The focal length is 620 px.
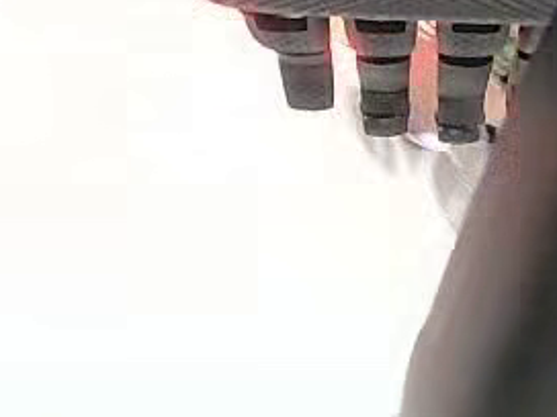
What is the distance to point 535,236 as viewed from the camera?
0.185ft

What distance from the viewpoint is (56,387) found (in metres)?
0.293

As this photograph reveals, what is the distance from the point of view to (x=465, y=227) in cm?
6.9

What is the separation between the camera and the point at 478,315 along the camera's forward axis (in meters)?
0.062

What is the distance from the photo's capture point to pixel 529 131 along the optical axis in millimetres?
57

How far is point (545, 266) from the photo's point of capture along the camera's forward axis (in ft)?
0.183

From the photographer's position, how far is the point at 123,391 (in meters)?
0.315

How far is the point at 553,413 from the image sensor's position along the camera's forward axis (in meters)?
0.057

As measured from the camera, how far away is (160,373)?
0.332m
